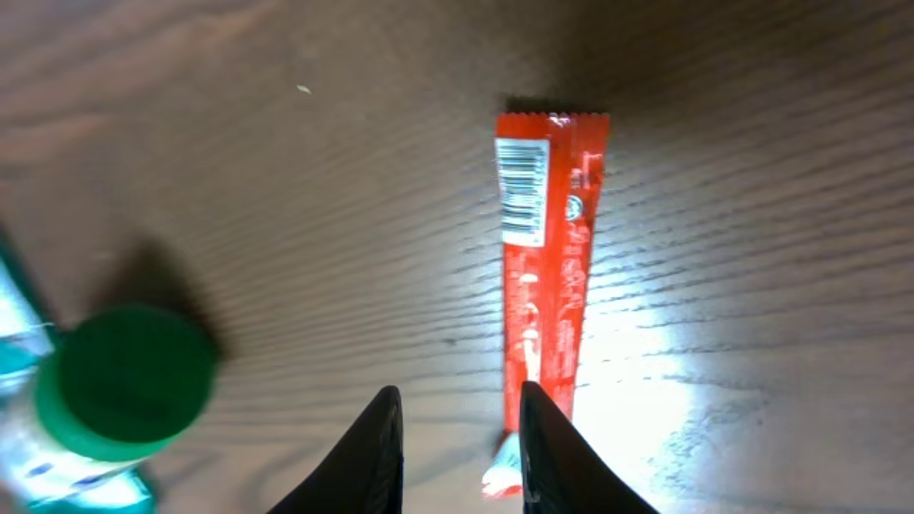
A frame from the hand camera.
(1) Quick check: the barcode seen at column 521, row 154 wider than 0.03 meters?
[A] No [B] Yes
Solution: A
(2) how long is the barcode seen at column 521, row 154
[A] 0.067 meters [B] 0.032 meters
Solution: B
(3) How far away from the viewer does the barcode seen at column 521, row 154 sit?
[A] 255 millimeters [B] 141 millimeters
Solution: B
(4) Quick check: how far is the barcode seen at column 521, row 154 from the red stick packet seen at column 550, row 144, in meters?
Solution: 0.009 meters
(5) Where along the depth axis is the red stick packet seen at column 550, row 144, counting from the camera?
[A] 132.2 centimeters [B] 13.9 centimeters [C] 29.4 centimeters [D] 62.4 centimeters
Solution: B
